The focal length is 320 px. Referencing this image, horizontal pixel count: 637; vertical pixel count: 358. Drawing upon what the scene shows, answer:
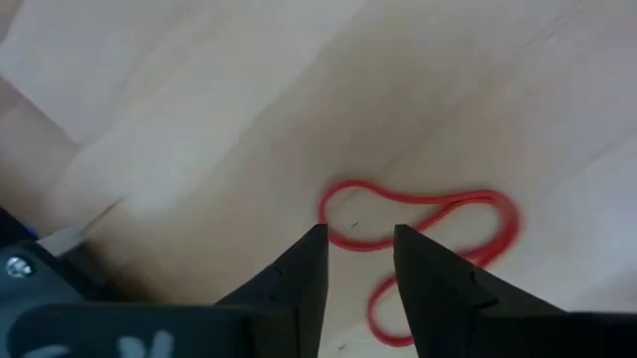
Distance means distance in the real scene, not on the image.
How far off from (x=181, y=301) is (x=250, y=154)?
0.085m

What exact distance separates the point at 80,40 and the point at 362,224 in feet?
0.441

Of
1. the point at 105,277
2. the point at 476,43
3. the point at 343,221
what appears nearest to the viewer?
the point at 476,43

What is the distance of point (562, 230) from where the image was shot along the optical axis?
0.409 feet

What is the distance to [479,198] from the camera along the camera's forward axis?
125 mm

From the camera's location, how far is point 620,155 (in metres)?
0.114

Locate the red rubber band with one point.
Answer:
(431, 219)

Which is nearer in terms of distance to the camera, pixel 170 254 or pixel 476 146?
pixel 476 146

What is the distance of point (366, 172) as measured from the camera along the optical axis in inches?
5.02

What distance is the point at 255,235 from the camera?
0.142m

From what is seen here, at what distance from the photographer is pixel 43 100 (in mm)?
135

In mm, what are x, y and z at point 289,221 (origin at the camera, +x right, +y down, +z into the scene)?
(-14, 17, 138)

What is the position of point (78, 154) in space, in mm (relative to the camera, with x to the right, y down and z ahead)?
(-108, -12, 141)

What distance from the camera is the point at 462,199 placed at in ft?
0.412

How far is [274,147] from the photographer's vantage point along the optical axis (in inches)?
5.08

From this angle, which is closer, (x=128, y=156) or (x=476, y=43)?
(x=476, y=43)

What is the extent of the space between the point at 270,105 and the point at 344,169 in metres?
0.038

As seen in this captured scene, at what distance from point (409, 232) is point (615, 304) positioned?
10.6cm
